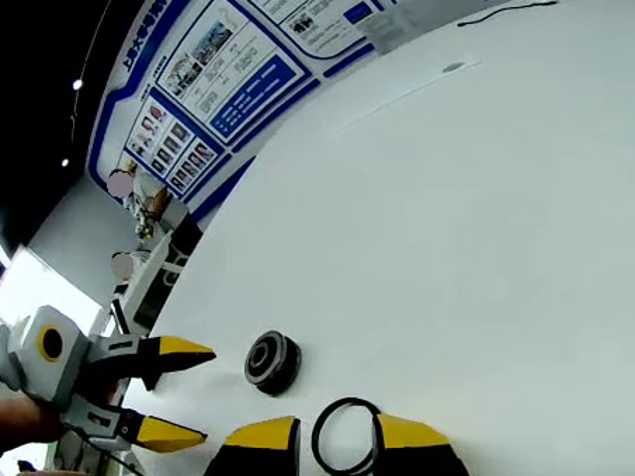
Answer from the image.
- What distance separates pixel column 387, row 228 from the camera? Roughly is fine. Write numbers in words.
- Nine inches
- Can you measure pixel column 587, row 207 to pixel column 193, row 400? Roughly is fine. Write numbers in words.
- Fifteen inches
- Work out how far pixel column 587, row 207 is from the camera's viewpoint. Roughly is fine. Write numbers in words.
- Four inches
